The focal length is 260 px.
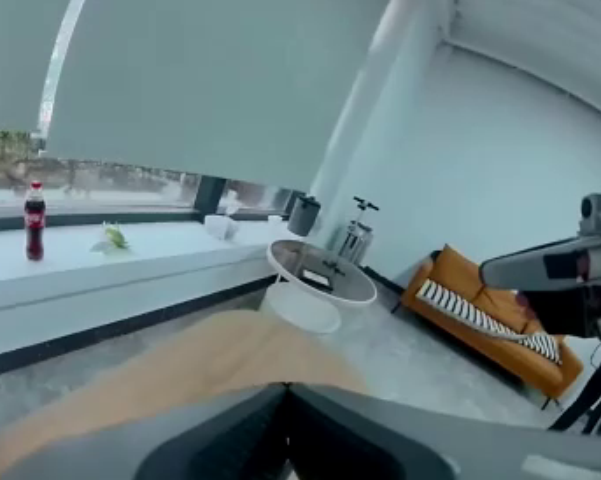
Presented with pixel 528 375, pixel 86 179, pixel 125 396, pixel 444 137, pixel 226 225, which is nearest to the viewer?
pixel 125 396

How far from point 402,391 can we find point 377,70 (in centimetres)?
222.8

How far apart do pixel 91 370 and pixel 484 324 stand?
100.61 inches

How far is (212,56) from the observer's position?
0.92 meters

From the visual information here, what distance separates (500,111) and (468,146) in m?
0.52

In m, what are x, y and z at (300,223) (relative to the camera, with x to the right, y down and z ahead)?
(0.000, -0.124, 1.930)

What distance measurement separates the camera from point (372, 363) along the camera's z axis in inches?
59.81

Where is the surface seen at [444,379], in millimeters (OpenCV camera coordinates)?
(1032, 978, 1595)

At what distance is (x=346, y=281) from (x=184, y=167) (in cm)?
98.4

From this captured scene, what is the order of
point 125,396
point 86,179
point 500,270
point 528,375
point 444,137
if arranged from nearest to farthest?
point 500,270 → point 125,396 → point 86,179 → point 528,375 → point 444,137

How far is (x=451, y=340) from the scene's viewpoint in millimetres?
2191

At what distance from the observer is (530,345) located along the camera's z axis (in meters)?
1.83

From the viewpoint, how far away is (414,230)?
8.987ft

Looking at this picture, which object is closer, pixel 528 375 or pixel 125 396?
pixel 125 396

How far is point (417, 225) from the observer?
2717mm

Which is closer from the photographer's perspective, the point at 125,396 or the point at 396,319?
the point at 125,396

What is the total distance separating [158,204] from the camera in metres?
1.27

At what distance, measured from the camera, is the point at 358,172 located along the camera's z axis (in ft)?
7.17

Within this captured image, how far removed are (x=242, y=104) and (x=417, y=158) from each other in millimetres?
2149

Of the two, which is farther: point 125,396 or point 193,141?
point 193,141

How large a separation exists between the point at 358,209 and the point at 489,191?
54.41 inches

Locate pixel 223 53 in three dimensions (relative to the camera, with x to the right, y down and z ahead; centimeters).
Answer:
(-31.0, -77.3, 94.5)

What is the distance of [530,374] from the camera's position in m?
1.64
